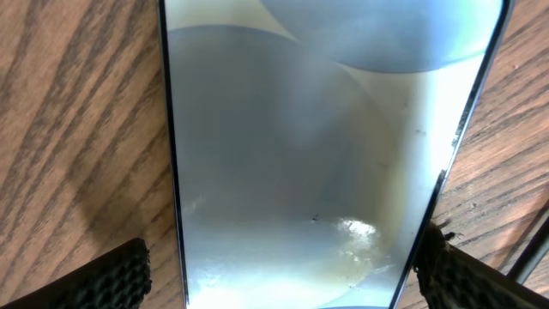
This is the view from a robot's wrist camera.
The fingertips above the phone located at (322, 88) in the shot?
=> No.
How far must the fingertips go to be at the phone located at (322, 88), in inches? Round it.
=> Around 2 inches, I'd say.
